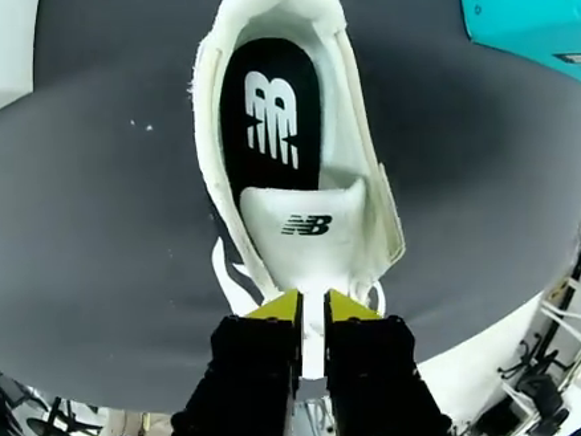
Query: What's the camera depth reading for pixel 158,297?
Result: The depth is 0.227 metres.
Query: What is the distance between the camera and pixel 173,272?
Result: About 0.221 metres.
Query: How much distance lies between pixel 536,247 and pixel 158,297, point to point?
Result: Roughly 0.508 metres in a straight line.
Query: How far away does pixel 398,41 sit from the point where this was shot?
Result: It's about 0.185 metres away.
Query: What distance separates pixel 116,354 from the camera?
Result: 0.244 metres or so.
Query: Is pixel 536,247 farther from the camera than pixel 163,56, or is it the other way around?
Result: Pixel 536,247, I'd say.
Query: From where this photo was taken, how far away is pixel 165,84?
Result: Its depth is about 0.171 metres.
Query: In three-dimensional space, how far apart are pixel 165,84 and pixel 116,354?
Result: Just about 0.281 metres.
